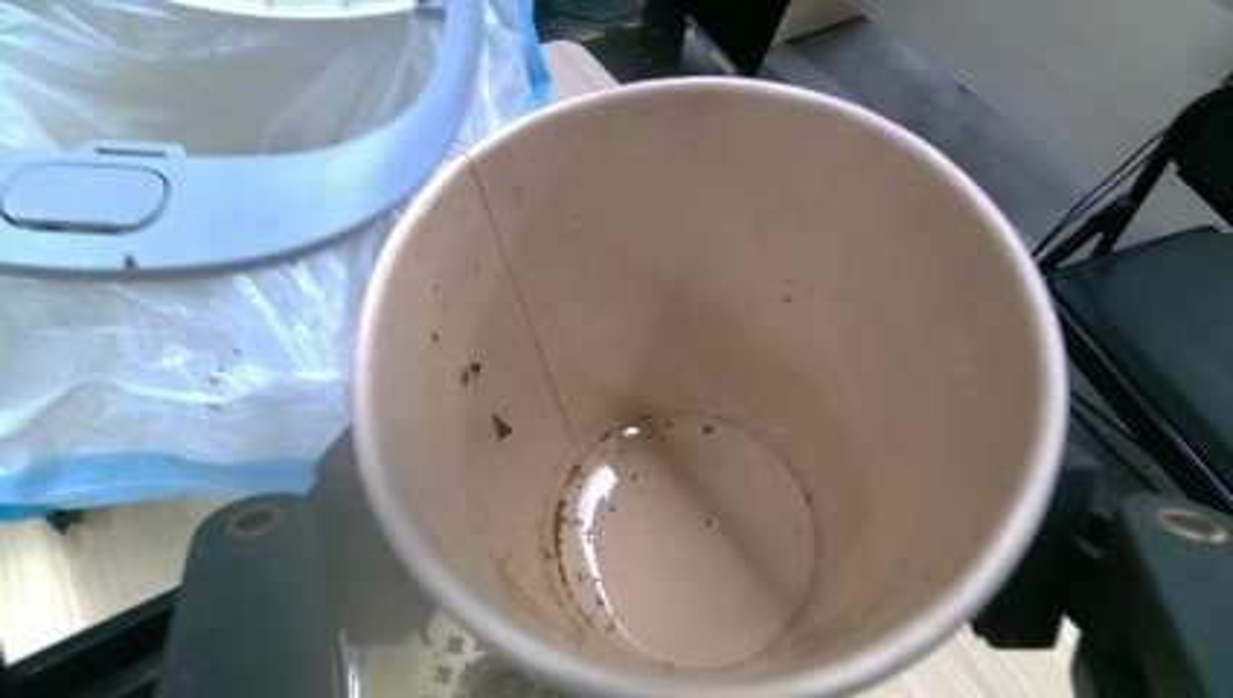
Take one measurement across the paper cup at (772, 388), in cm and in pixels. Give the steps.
Actual size ≈ 7.4 cm
Edge pixels: (356, 388), (1062, 388)
Size in the image = 1062 − 356 = 706 px
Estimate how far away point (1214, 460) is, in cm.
73.7
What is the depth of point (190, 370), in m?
0.189
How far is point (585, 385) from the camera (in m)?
0.144
